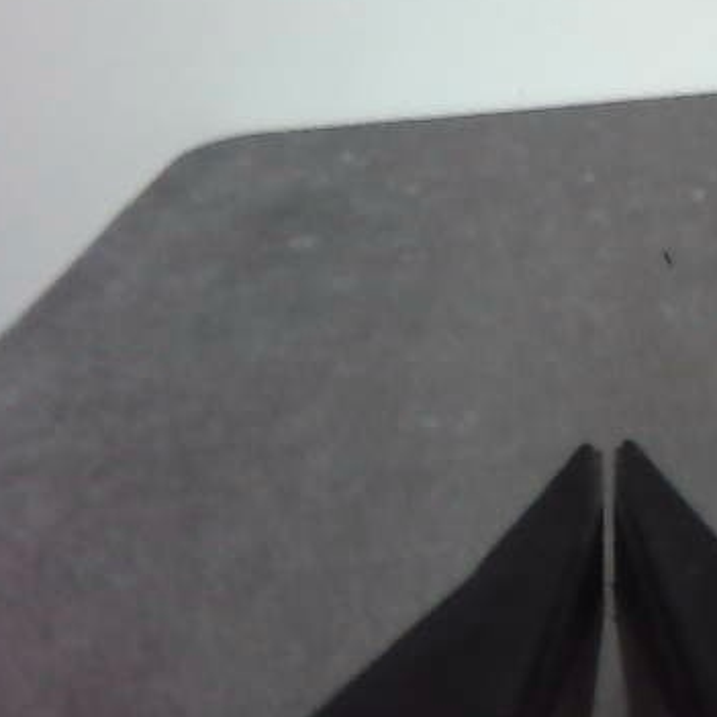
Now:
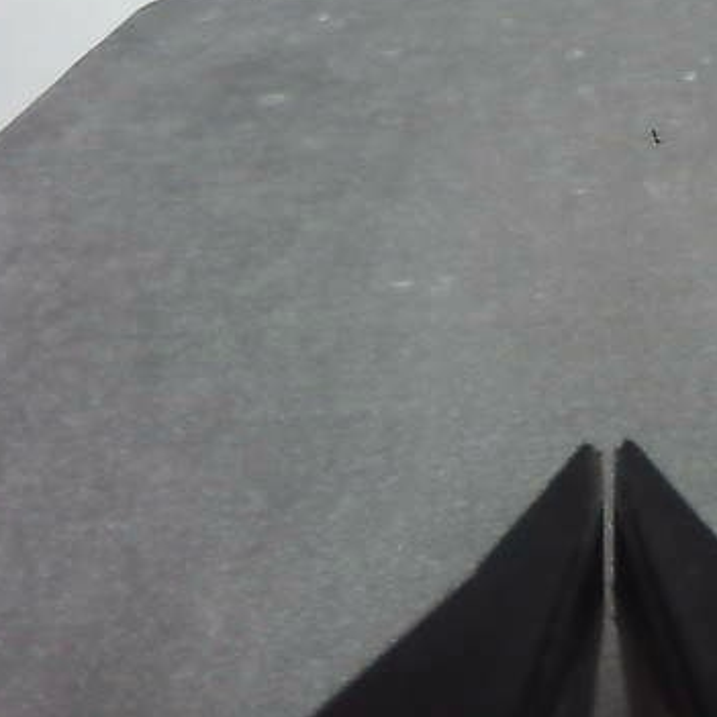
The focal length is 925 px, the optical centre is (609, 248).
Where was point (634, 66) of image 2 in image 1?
[644, 188]
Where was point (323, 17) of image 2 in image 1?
[348, 157]
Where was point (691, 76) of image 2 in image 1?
[700, 194]
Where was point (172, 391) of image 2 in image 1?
[213, 545]
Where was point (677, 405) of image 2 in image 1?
hidden
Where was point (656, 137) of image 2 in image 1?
[669, 259]
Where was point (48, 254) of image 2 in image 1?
[93, 411]
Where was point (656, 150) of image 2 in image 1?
[669, 271]
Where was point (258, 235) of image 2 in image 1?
[291, 381]
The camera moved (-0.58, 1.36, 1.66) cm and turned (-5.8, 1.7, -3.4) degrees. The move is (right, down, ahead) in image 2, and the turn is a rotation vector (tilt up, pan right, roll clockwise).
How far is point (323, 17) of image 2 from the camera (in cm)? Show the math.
In image 1: (348, 157)
Lens distortion: small
Corrected for the turn = (348, 157) rotated by (5.8, -1.7, 3.4) degrees = (322, 43)
Parallax in y = 43 − 17 = 26 px
Pixels from centre = 43 − 248 = -205 px
Depth = (focal length × move down − pixels from centre × move ahead) / parallax = (925 × 1.36 − (-205) × 1.66) / 26 = (1258 − (-340.3)) / 26 = 1598.3 / 26 = 61.5 cm
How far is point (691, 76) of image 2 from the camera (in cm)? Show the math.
In image 1: (700, 194)
Lens distortion: small
Corrected for the turn = (700, 194) rotated by (5.8, -1.7, 3.4) degrees = (679, 104)
Parallax in y = 104 − 76 = 28 px
Pixels from centre = 104 − 248 = -144 px
Depth = (focal length × move down − pixels from centre × move ahead) / parallax = (925 × 1.36 − (-144) × 1.66) / 28 = (1258 − (-239.04)) / 28 = 1497.04 / 28 = 53.5 cm
